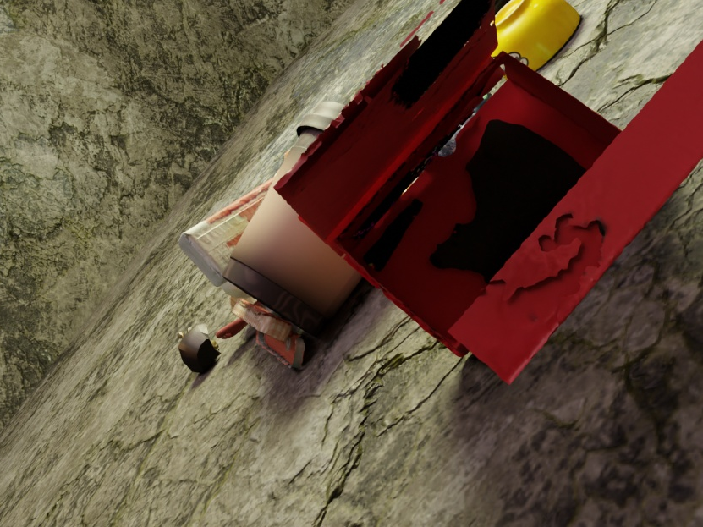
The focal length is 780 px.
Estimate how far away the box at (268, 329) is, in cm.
92.3
